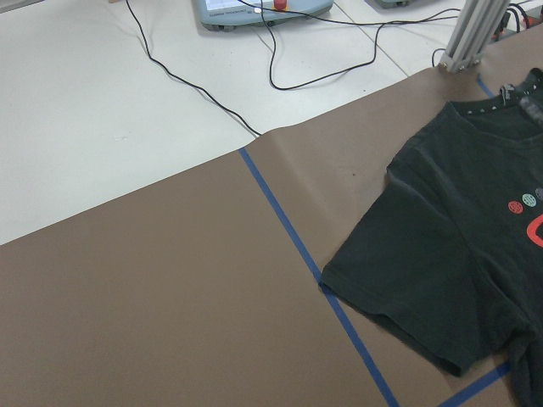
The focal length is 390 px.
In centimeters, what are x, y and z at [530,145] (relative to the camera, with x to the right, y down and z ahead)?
(37.1, -8.7, 56.4)

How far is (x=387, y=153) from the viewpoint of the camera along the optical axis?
0.570 metres

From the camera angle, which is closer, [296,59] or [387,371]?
[387,371]

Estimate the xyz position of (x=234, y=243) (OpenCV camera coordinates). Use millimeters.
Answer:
(-47, 48, 499)

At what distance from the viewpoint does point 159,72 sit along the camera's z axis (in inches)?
31.72

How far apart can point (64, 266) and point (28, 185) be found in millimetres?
264

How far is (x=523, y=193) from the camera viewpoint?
1.740ft

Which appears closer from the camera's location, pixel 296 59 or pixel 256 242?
pixel 256 242

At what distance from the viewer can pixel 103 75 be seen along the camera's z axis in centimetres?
79.9

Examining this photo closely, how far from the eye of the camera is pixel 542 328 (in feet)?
1.430

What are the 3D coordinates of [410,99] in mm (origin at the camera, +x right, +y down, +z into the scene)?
(217, -167, 620)

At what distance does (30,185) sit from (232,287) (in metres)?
0.433

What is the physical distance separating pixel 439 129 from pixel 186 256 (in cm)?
40.4

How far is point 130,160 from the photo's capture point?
27.19 inches

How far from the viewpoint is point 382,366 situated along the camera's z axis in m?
0.426

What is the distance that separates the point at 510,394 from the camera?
1.348 ft

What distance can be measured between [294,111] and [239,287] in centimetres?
40.1

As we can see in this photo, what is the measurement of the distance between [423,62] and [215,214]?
577 mm

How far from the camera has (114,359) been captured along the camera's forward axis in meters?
0.432

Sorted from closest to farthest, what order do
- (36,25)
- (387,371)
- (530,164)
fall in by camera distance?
1. (387,371)
2. (530,164)
3. (36,25)

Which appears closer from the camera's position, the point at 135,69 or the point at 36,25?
the point at 135,69

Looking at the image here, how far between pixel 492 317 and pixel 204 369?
0.323 m

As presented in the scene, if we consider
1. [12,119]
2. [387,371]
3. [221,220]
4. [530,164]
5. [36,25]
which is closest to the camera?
[387,371]
